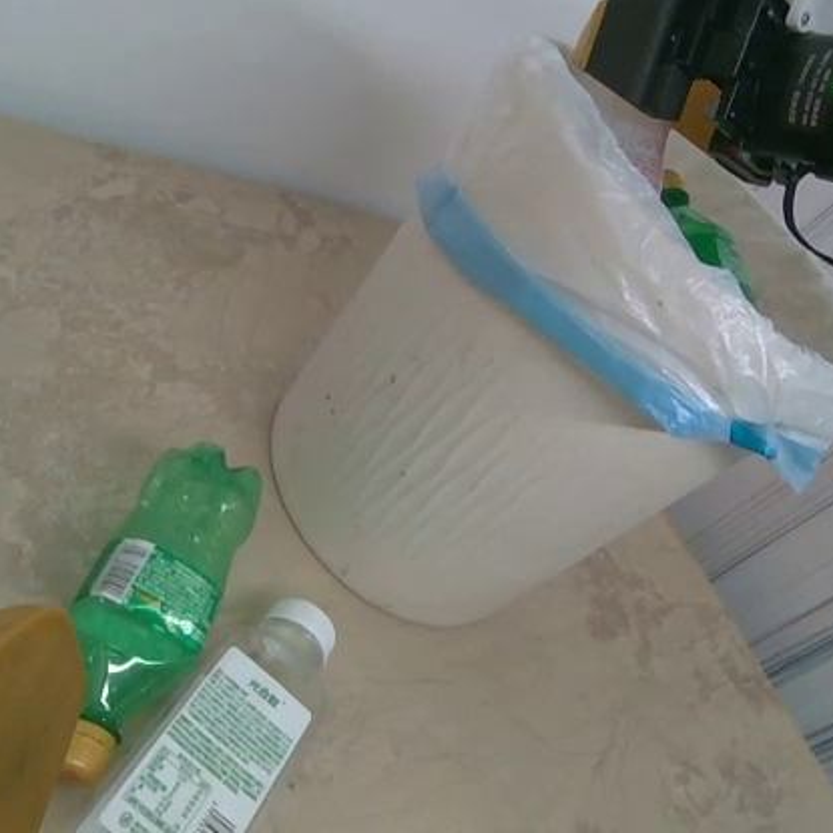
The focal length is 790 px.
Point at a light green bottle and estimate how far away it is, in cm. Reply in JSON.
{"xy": [151, 595], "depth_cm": 35.0}
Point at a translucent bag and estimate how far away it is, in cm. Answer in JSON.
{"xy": [703, 322], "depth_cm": 32.4}
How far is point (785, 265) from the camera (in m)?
0.530
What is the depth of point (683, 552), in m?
0.776
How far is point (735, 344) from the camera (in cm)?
32.8
